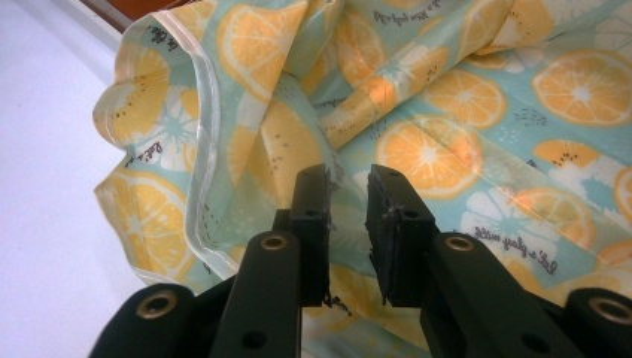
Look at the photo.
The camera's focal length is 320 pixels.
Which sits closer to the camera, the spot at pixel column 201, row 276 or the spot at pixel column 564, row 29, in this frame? The spot at pixel column 201, row 276.
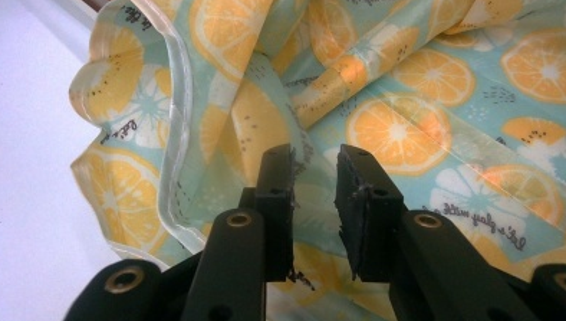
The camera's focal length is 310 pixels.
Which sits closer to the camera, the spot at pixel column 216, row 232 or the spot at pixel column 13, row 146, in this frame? The spot at pixel column 216, row 232.
